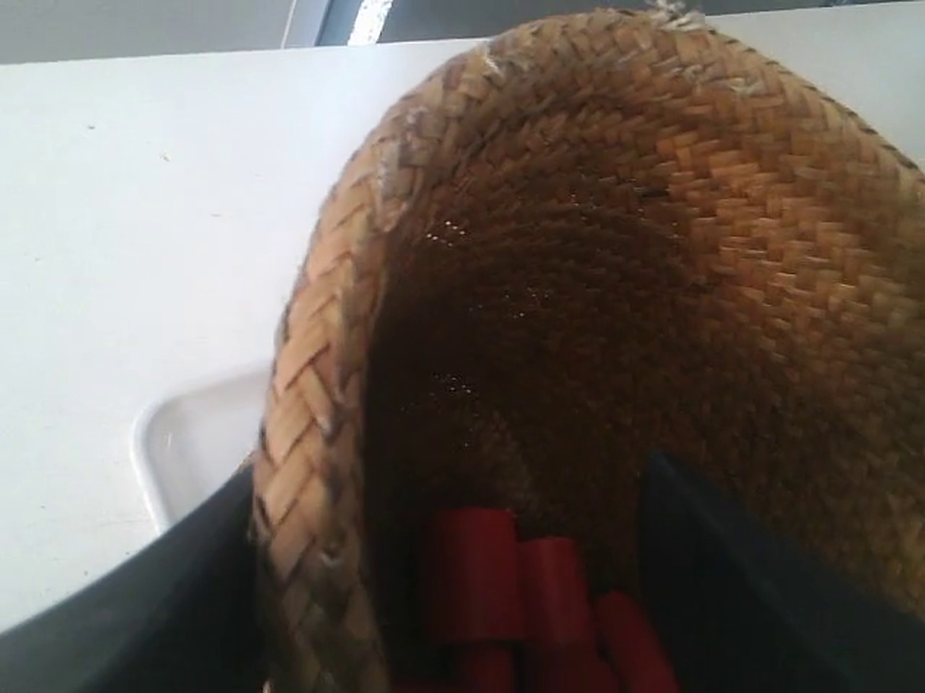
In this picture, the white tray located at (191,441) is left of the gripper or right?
Going by the photo, left.
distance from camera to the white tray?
Looks like 35.1 cm.
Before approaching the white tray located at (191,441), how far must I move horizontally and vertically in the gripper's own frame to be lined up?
It's 13.3 cm to the left and 11.0 cm down in the gripper's frame.
